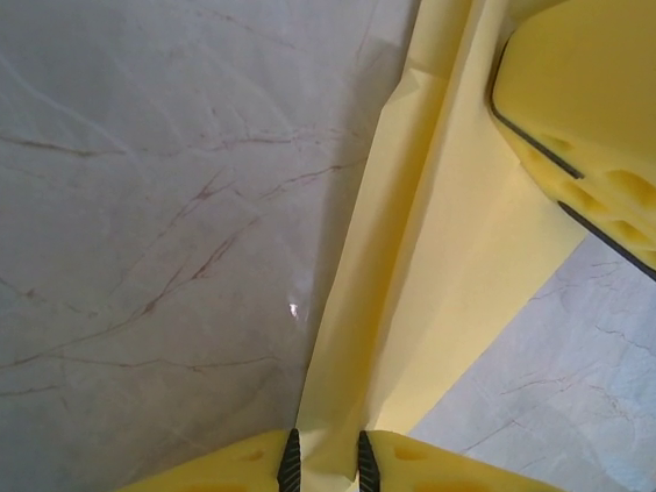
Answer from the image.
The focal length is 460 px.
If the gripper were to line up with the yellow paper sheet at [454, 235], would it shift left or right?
Right.

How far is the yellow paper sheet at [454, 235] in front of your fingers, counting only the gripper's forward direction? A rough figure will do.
Approximately 2 centimetres.

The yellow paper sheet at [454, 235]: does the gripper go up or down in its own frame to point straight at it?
Up.

